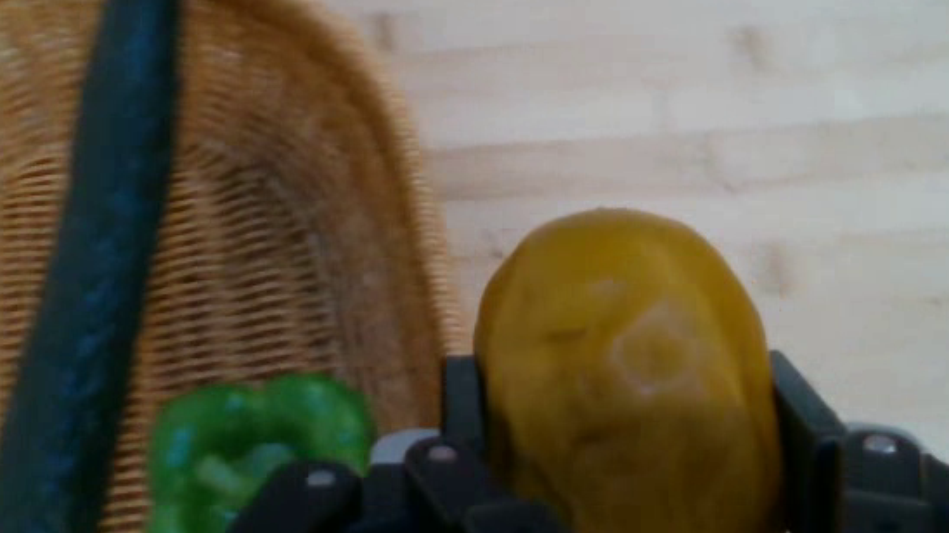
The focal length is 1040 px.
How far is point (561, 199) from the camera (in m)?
0.419
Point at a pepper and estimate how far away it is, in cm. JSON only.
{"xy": [220, 440], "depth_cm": 30.6}
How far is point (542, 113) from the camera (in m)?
0.436
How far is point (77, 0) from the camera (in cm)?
41.6
